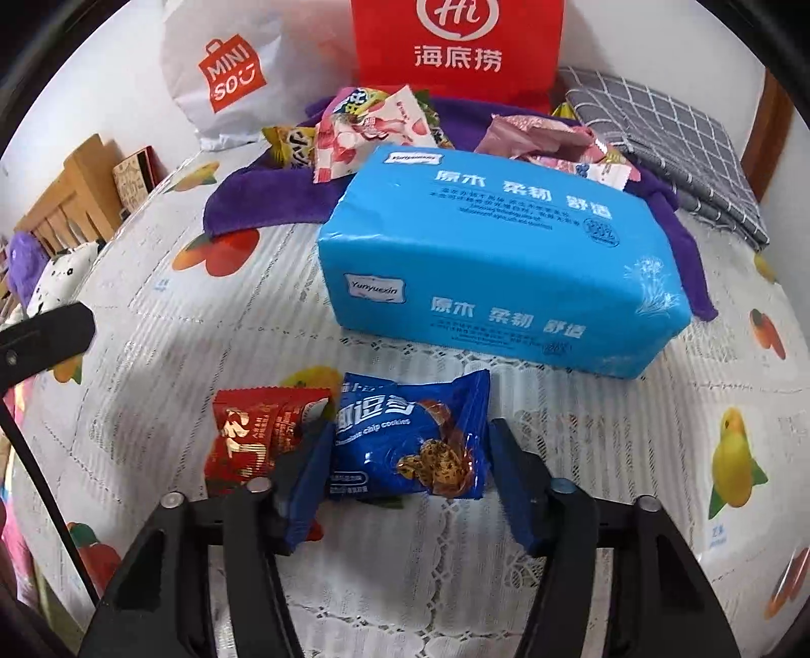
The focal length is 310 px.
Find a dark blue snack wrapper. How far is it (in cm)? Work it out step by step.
Pixel: (400, 439)
Endpoints: (335, 433), (484, 434)
Size in pixels = sqrt((484 - 335)^2 + (434 - 433)^2) = 149 px
Real size: about 5.4 cm
Depth = focal length * real size / size in pixels = 310 * 5.4 / 149 = 11.2 cm
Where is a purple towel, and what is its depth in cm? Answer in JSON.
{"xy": [257, 195], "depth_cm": 18.4}
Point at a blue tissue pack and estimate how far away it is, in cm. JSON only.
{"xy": [476, 252], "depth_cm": 9.9}
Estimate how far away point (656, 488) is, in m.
0.101
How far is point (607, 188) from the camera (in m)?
0.123
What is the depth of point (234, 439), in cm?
9.7
